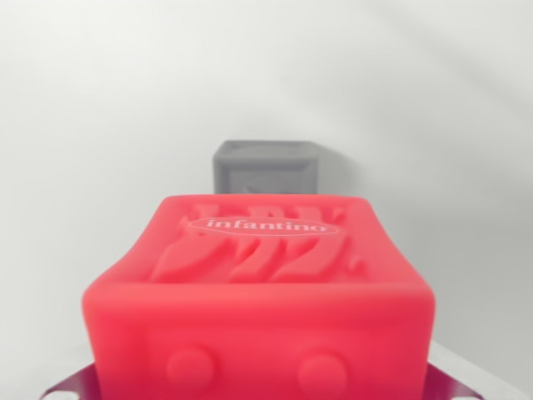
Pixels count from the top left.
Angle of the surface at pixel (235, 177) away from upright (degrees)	88
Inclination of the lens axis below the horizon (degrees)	74
